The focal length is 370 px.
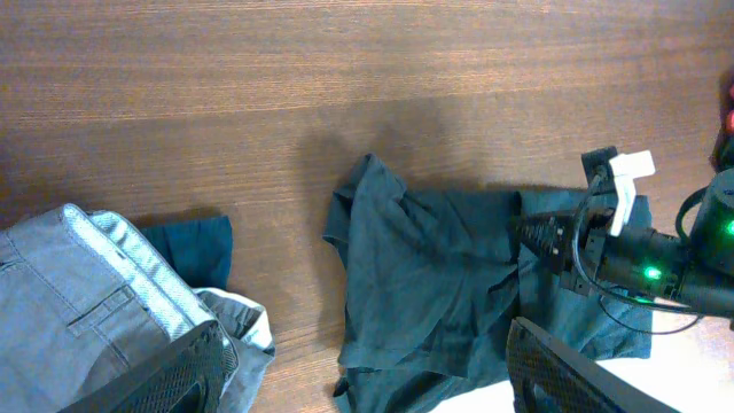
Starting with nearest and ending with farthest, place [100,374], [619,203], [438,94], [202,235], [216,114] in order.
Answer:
1. [100,374]
2. [619,203]
3. [202,235]
4. [216,114]
5. [438,94]

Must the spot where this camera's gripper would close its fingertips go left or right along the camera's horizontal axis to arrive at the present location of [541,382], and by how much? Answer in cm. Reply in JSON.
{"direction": "right", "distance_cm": 3.8}

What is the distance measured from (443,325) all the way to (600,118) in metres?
0.385

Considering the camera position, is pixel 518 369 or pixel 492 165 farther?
pixel 492 165

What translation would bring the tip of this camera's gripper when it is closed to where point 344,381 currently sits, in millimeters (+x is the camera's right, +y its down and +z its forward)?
(-25, 157, 312)

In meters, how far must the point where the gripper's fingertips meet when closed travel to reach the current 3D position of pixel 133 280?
0.277

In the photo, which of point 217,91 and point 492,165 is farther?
point 492,165

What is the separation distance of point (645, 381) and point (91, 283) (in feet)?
2.203

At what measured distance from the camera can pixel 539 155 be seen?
1.656 feet

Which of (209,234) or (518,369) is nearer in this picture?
(518,369)

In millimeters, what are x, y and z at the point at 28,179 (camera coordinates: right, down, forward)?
(-319, -26, 345)

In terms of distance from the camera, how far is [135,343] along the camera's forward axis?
0.291 meters

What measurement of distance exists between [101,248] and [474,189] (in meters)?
0.392

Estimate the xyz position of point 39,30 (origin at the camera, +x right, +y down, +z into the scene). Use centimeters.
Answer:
(-32.0, -17.2, 35.9)

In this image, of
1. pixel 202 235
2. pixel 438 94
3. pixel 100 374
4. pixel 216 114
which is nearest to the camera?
pixel 100 374

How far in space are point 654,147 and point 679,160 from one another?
53 millimetres

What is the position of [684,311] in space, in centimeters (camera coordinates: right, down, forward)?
(27.1, 8.9, 31.6)

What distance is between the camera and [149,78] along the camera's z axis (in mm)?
382

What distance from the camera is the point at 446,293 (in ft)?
1.382

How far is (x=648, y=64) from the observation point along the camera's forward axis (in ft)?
1.889

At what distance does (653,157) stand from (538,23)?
270 mm

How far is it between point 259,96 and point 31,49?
0.214m

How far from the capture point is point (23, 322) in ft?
0.846

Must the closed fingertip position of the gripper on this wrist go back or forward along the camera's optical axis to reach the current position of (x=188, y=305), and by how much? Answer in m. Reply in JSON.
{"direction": "forward", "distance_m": 0.223}

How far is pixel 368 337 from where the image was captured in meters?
0.392

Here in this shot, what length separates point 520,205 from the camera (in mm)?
467

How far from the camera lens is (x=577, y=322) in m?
0.453
